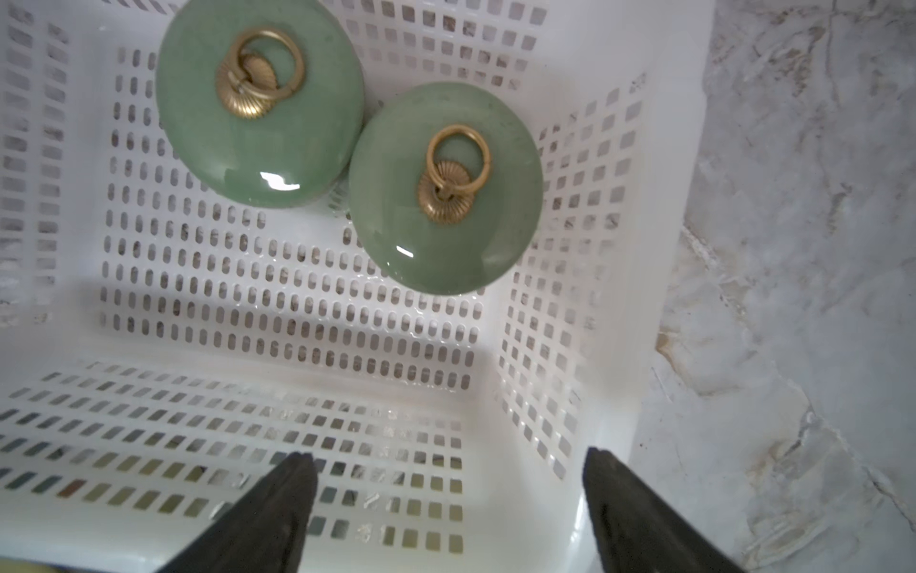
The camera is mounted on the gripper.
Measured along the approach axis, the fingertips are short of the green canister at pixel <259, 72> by 6.9 cm.
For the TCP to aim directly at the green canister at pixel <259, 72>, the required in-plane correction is 6.9 cm to the left and 10.0 cm up.
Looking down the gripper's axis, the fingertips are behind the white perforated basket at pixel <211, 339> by 11.4 cm.
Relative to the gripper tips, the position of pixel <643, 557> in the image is lower.
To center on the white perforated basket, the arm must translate left.
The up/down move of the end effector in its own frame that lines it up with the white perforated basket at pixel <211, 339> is 3.9 cm down.
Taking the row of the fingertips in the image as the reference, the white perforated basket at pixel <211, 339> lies above it.
